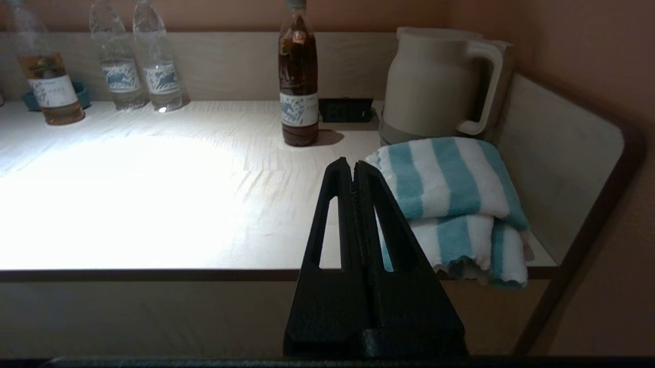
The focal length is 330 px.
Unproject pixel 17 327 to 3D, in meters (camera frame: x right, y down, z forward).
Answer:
(-0.361, 0.165, 0.385)

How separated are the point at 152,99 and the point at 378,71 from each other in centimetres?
49.8

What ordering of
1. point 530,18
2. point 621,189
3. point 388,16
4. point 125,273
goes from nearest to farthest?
point 621,189
point 125,273
point 530,18
point 388,16

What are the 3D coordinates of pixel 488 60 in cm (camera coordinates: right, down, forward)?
(21.4, -16.6, 43.3)

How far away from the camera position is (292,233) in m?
0.390

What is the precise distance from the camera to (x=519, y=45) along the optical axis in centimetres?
43.6

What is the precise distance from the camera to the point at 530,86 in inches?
15.22

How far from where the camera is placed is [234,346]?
41.7 centimetres

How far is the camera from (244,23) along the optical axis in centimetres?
70.1

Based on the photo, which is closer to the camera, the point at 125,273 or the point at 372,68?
the point at 125,273

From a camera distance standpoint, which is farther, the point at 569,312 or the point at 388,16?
the point at 388,16

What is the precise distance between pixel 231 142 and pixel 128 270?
0.990 ft

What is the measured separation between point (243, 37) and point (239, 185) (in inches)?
15.24

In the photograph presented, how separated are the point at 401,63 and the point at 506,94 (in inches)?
5.93

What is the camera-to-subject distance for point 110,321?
38.6cm

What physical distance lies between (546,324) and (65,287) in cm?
55.1

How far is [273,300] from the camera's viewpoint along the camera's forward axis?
36.8cm

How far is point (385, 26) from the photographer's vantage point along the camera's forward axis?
0.704 metres

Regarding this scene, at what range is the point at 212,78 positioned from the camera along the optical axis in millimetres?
739

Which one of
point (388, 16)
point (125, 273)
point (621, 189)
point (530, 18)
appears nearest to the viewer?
point (621, 189)

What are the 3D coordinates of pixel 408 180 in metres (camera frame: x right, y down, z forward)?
(0.092, -0.007, 0.376)

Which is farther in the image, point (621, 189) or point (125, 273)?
point (125, 273)

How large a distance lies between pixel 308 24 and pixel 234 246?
1.134 feet
